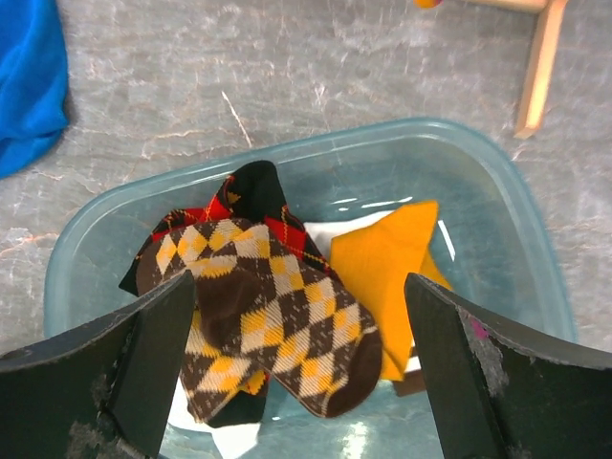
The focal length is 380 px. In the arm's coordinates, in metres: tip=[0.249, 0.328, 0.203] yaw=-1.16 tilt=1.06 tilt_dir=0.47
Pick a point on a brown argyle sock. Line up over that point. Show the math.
Brown argyle sock: at (273, 311)
Going straight down, the gripper lands at: (316, 291)
Gap right in the picture ≈ -0.024 m
Gap up in the picture ≈ -0.013 m
Picture right, in the arm's axes = (cos(yaw), sin(yaw)) = (cos(-1.16), sin(-1.16)) = (0.399, -0.917)
Picture up, in the arm's axes = (-sin(yaw), cos(yaw)) = (0.917, 0.399)
Move = gap right · picture right + gap up · picture up = -0.024 · (0.399, -0.917) + (-0.013) · (0.917, 0.399) = (-0.021, 0.017) m
New position = tip + move = (0.249, 0.328) + (-0.021, 0.017) = (0.228, 0.345) m
Length of the move = √((-0.021)² + 0.017²) = 0.027 m
Already lined up (within 0.02 m)? 0.027 ≥ 0.02, so no
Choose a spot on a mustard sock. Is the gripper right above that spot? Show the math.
Mustard sock: at (375, 257)
Going straight down, the gripper lands at: (316, 291)
Gap right in the picture ≈ 0.045 m
Gap up in the picture ≈ 0.027 m
Picture right, in the arm's axes = (cos(yaw), sin(yaw)) = (cos(-1.16), sin(-1.16)) = (0.399, -0.917)
Picture up, in the arm's axes = (-sin(yaw), cos(yaw)) = (0.917, 0.399)
Move = gap right · picture right + gap up · picture up = 0.045 · (0.399, -0.917) + 0.027 · (0.917, 0.399) = (0.043, -0.030) m
New position = tip + move = (0.249, 0.328) + (0.043, -0.030) = (0.292, 0.298) m
Length of the move = √(0.043² + (-0.030)²) = 0.052 m
Lined up (within 0.02 m)? 0.052 ≥ 0.02, so no
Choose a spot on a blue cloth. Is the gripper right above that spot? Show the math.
Blue cloth: at (32, 48)
Going straight down, the gripper lands at: (316, 291)
Gap right in the picture ≈ -0.286 m
Gap up in the picture ≈ 0.245 m
Picture right, in the arm's axes = (cos(yaw), sin(yaw)) = (cos(-1.16), sin(-1.16)) = (0.399, -0.917)
Picture up, in the arm's axes = (-sin(yaw), cos(yaw)) = (0.917, 0.399)
Move = gap right · picture right + gap up · picture up = -0.286 · (0.399, -0.917) + 0.245 · (0.917, 0.399) = (0.111, 0.360) m
New position = tip + move = (0.249, 0.328) + (0.111, 0.360) = (0.360, 0.688) m
Length of the move = √(0.111² + 0.360²) = 0.377 m
Lined up (within 0.02 m)? 0.377 ≥ 0.02, so no
